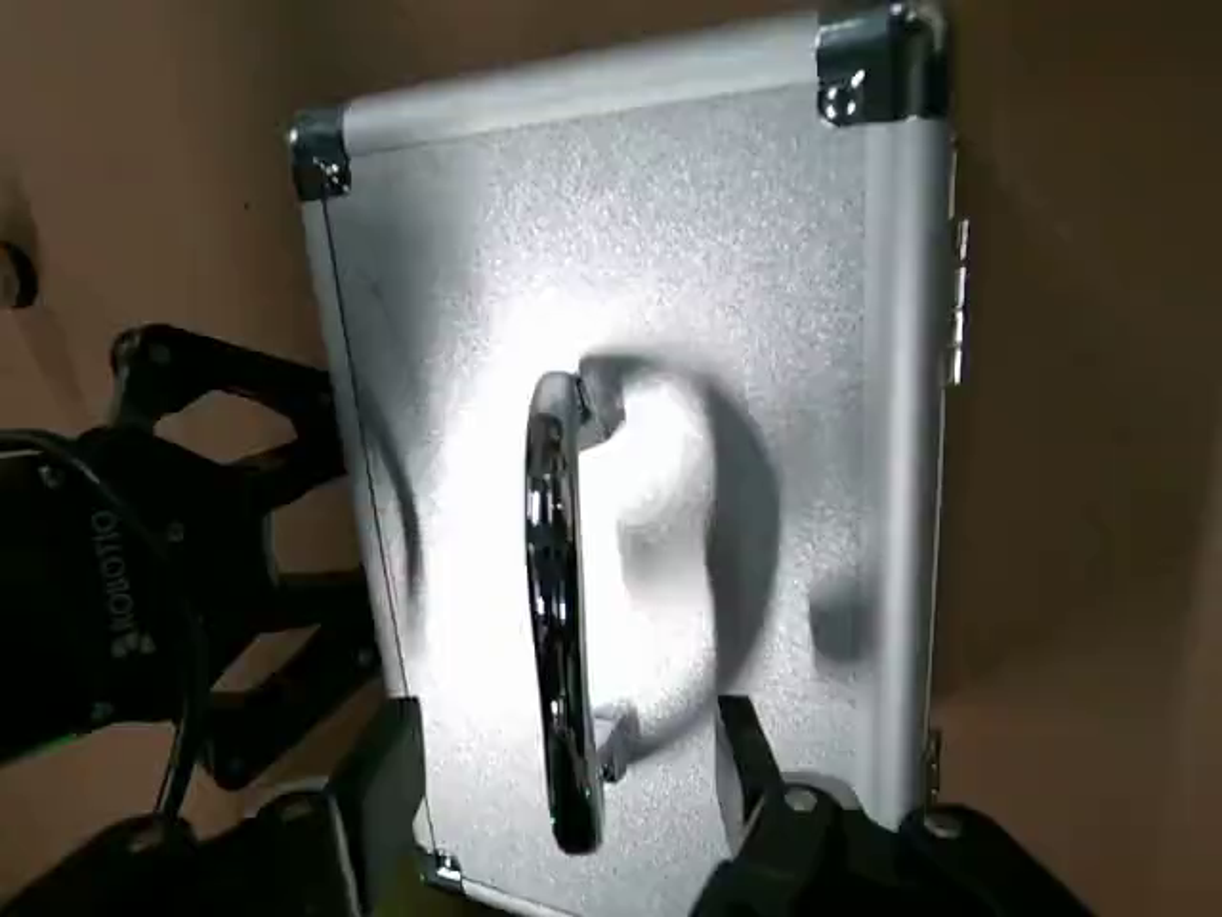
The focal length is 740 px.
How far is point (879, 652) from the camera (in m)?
0.17
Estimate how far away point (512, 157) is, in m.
0.17
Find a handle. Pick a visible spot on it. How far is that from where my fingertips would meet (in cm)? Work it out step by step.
Where the fingertips would meet: pixel (573, 721), depth ≈ 15.6 cm
Handle: pixel (554, 612), depth ≈ 14.5 cm
Ahead = object depth - fingertip depth = 14.5 - 15.6 = -1.1 cm
Right of the fingertips ≈ -0.3 cm
Down from the fingertips ≈ -2.5 cm
Total distance = √(ahead² + right² + down²) = √((-1.1)² + (-0.3)² + (-2.5)²) = 2.7 cm
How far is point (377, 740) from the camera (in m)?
0.13
